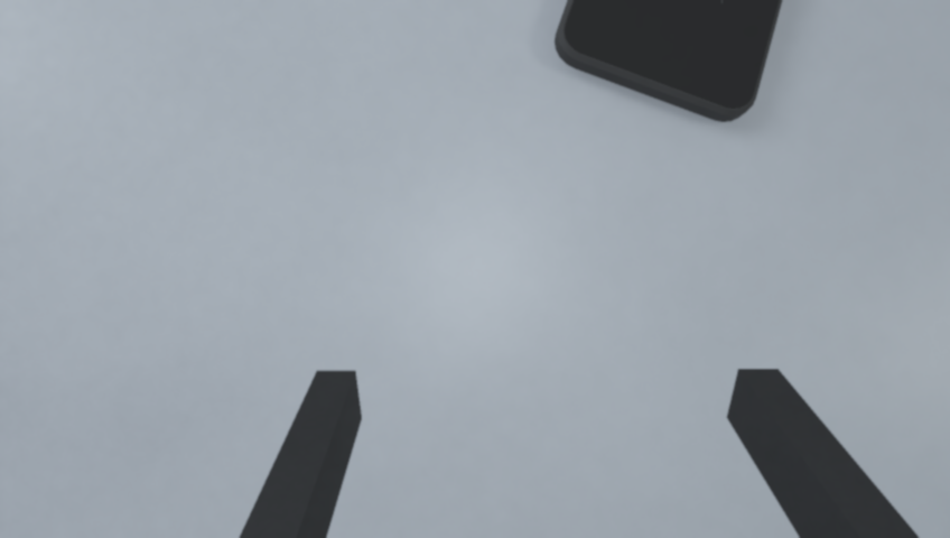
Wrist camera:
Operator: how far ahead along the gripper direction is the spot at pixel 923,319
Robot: 9.0 centimeters
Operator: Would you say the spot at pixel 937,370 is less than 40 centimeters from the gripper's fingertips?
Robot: Yep
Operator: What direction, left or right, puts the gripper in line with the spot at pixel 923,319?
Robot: Right
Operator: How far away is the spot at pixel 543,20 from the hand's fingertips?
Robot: 15.1 centimeters
